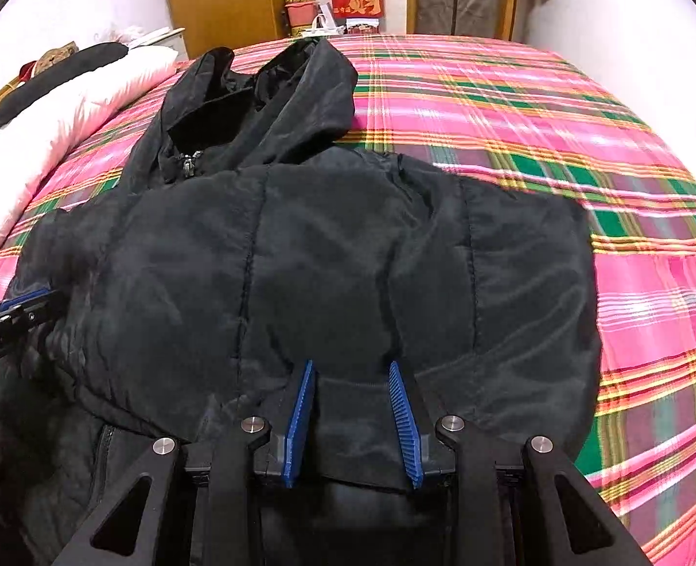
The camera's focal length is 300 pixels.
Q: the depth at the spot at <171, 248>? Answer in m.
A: 0.127 metres
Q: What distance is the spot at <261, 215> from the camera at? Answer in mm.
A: 134 millimetres
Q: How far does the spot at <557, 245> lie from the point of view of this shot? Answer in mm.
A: 121 millimetres
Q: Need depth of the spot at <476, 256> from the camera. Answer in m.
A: 0.131 metres
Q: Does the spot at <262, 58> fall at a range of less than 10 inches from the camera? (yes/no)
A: No
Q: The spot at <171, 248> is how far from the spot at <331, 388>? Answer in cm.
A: 10.0 centimetres
